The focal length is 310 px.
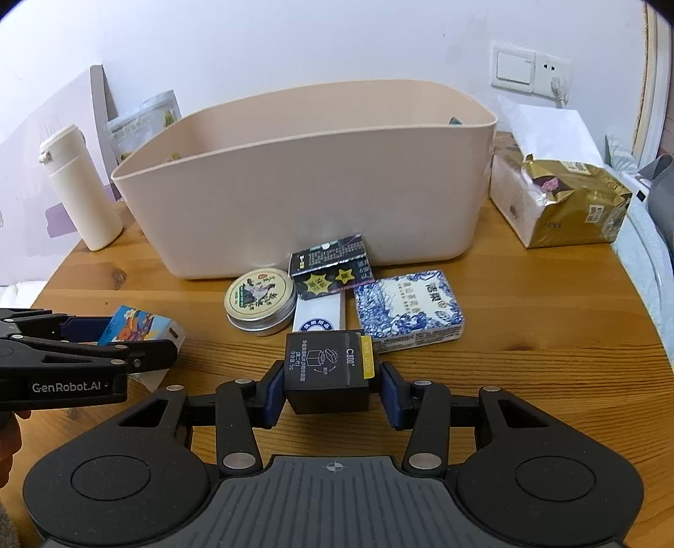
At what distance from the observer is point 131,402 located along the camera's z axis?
18.4 cm

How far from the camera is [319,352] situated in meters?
0.128

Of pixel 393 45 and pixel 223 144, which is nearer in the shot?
pixel 223 144

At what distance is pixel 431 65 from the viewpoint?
412 mm

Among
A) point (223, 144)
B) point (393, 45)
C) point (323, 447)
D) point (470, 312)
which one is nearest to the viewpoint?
point (323, 447)

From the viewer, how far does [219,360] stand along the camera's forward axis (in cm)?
20.3

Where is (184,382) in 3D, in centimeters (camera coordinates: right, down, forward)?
(-10.2, 5.9, 19.3)

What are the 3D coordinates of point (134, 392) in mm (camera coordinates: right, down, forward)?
(-146, 70, 189)

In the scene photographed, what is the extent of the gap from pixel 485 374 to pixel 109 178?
745 millimetres

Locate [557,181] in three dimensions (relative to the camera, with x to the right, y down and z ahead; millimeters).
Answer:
(189, -97, 203)

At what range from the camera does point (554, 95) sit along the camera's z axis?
1.270ft

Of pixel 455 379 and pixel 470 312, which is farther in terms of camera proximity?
pixel 470 312

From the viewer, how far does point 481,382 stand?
0.169 meters

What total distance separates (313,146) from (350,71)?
0.419 m

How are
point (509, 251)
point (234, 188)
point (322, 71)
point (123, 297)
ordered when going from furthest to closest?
point (322, 71)
point (123, 297)
point (509, 251)
point (234, 188)

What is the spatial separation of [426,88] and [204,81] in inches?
17.11

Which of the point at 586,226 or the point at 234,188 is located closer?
the point at 234,188

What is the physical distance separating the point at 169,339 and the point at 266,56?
518mm

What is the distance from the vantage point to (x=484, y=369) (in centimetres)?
17.5

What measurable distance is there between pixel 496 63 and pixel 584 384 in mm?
527

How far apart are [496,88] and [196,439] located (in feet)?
2.103

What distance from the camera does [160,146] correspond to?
25.5 centimetres

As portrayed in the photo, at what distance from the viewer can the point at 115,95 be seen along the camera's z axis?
462mm
